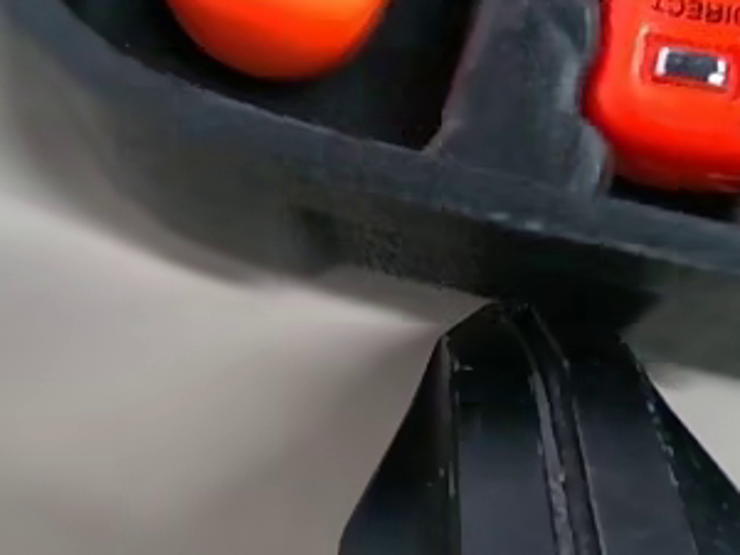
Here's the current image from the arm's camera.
- Estimate the distance from the camera to the spot at (309, 198). Roughly is fine. Use a full sentence.
- The picture puts the spot at (309, 198) at a depth of 8 centimeters.
- Along the viewing direction, how far away is the spot at (67, 479)? Roughly is fine. Use a full sentence.
- Measured from the camera, the spot at (67, 479) is 10 centimeters away.
- Who's farther from the camera here, the spot at (141, 252) or the spot at (524, 474)? Use a full sentence.
- Between the spot at (141, 252) and the spot at (524, 474), the greater distance from the camera belongs to the spot at (141, 252).
- Distance from camera: which is greater, the spot at (45, 196) or the spot at (499, 205)? Use a full sentence.
- Between the spot at (499, 205) and the spot at (45, 196), the one that lies farther from the camera is the spot at (45, 196).
- Camera-to-spot at (726, 178) range? Roughly is fine. Use a full sentence.
- From the viewpoint of this photo, the spot at (726, 178) is 9 centimeters away.
- How far is the spot at (45, 196) away from the spot at (499, 205)? Roughly is fine. Use a full sentence.
- The straight-line distance between the spot at (45, 196) and the spot at (499, 205) is 5 centimeters.
- Using depth, how far is the spot at (524, 474) from the spot at (141, 252)? Roughly is fine. Use a full sentence.
- The direct distance between the spot at (524, 474) and the spot at (141, 252) works out to 6 centimeters.
- How far is the spot at (726, 178) to the spot at (309, 198)? Roughly is fine. Use a full sentence.
- The actual distance between the spot at (726, 178) and the spot at (309, 198) is close to 4 centimeters.
